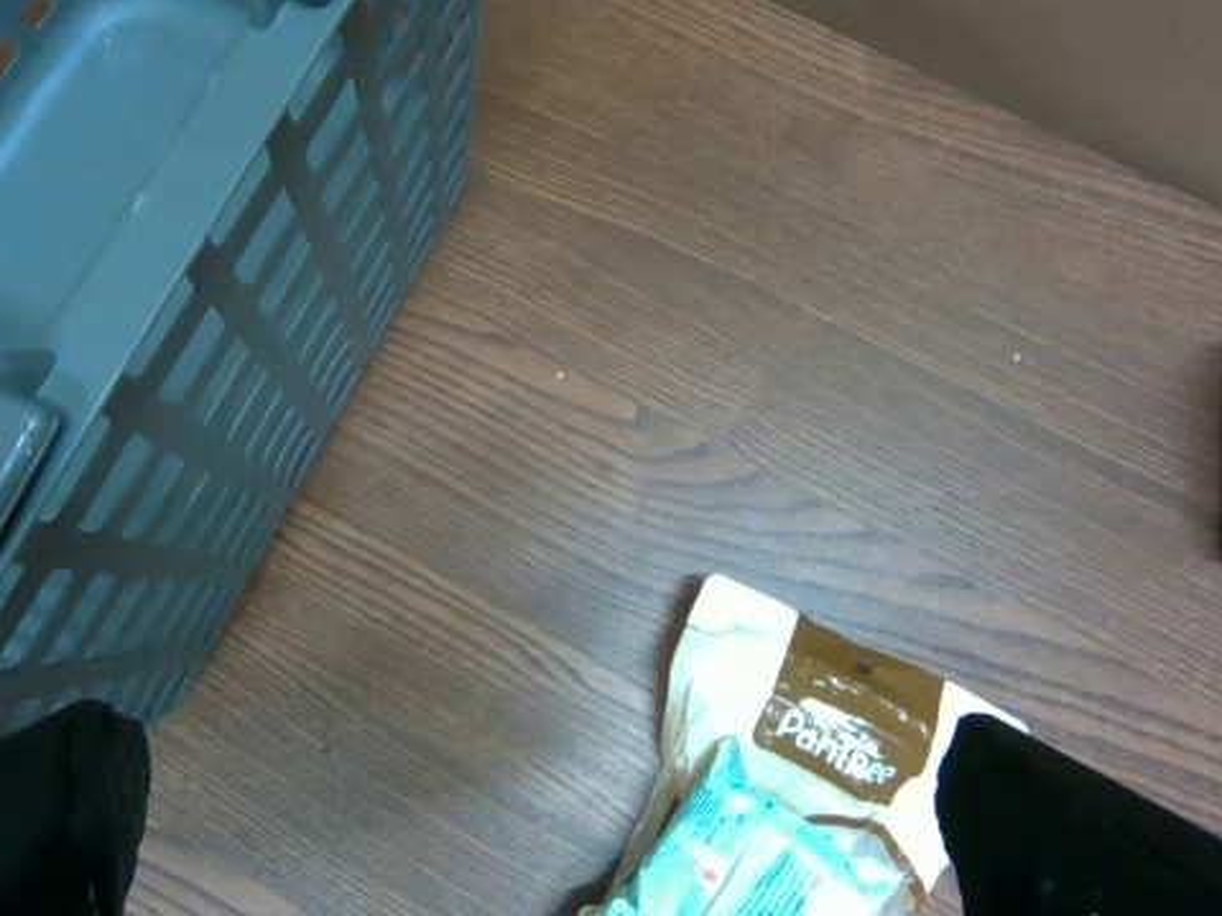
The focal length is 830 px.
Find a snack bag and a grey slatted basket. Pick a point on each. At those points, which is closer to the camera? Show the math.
Snack bag: at (812, 723), depth ≈ 35.1 cm
Grey slatted basket: at (85, 202), depth ≈ 42.0 cm
Comparison: 35.1 < 42.0
Answer: snack bag
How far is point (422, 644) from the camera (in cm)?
39.9
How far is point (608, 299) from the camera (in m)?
0.436
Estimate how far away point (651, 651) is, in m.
0.399
